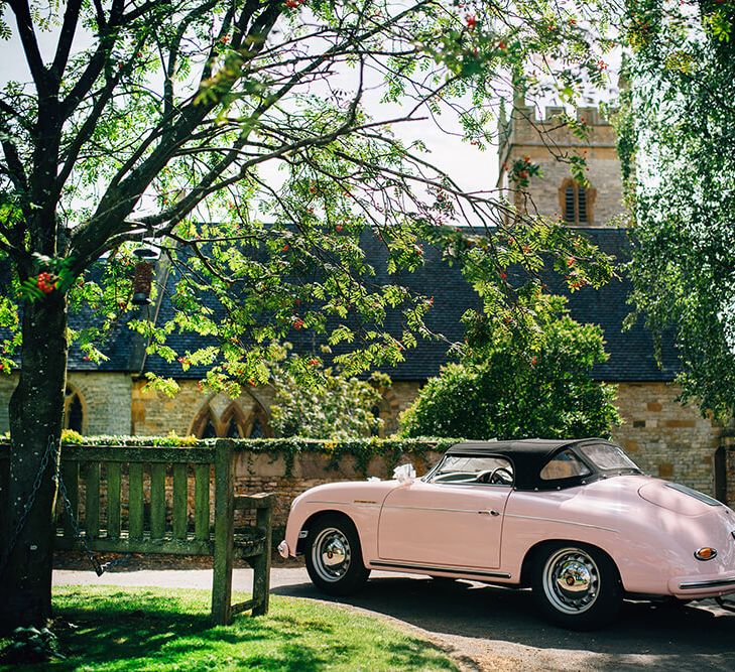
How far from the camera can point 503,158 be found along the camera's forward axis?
36656mm

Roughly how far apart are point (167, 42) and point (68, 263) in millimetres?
2767

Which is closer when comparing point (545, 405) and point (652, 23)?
point (652, 23)

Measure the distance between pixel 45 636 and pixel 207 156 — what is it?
6244 millimetres

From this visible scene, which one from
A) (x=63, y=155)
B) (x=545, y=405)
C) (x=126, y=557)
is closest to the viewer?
(x=63, y=155)

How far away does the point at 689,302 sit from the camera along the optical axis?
14852mm

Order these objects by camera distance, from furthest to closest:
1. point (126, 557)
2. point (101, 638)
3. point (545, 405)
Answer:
point (545, 405), point (126, 557), point (101, 638)

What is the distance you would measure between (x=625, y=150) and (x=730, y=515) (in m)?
10.9

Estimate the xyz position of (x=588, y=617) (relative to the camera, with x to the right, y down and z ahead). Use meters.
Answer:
(1.86, 2.37, 7.04)

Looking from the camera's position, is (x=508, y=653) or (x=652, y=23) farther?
(x=652, y=23)

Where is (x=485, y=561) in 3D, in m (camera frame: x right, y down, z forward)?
(1.08, 2.07, 7.67)

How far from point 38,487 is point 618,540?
15.7 feet

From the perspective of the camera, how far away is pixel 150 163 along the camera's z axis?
23.4ft

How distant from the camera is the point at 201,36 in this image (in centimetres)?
794

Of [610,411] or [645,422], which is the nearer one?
[610,411]

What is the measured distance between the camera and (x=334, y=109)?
8.79 m

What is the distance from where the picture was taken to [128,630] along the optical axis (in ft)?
21.6

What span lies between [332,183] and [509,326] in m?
2.59

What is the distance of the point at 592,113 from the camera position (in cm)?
3378

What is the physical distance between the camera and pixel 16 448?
687cm

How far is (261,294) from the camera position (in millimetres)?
8328

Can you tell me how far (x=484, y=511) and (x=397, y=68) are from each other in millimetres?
4337

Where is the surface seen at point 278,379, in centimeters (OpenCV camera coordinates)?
(-177, 87, 1673)
